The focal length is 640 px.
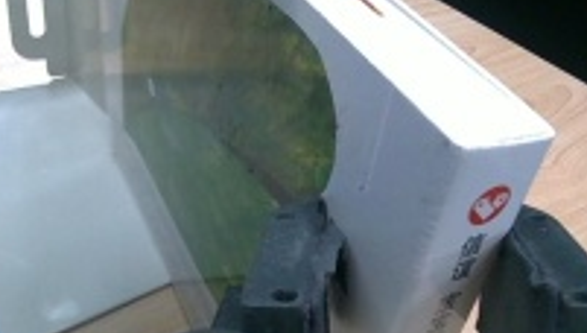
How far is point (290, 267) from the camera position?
0.08 meters

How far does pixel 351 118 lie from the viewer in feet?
0.29

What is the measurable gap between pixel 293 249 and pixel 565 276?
35 mm

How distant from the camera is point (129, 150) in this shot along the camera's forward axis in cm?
23.8

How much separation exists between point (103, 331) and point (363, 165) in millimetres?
140

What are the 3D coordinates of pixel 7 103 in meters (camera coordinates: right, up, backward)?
(-0.120, 0.026, -0.280)

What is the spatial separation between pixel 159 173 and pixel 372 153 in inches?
5.39

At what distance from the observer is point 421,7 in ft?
1.52

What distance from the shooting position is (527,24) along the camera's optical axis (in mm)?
1113

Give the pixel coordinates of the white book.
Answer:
(407, 173)

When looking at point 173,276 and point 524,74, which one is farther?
point 524,74

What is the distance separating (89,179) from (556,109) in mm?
267

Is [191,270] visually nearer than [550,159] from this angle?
Yes

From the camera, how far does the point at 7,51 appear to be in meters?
0.32

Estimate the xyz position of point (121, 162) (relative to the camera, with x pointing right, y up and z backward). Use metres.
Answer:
(-0.066, 0.001, -0.251)

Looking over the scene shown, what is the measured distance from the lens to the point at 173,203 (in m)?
0.20

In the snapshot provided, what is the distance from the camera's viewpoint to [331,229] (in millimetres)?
95

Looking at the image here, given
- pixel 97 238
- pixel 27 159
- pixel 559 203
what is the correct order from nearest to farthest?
pixel 97 238 < pixel 27 159 < pixel 559 203
